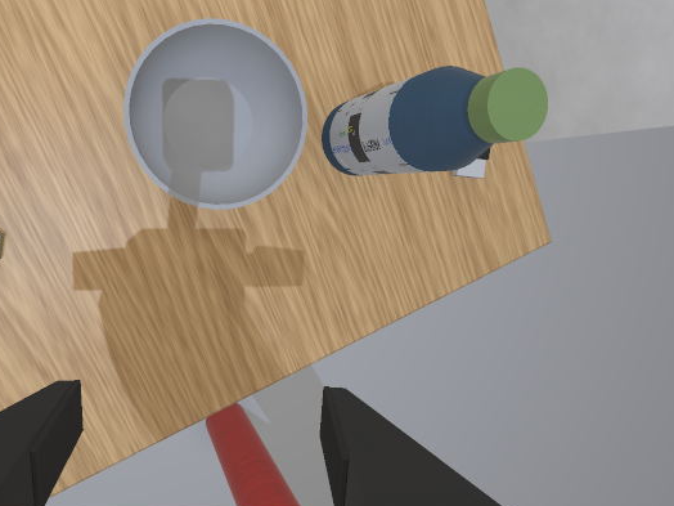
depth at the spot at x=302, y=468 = 1246 millimetres
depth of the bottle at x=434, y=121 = 263 millimetres
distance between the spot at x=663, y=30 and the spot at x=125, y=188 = 640 millimetres
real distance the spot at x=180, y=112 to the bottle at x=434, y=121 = 161 millimetres
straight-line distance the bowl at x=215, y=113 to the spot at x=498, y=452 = 1357 millimetres
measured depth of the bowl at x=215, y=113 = 340 millimetres
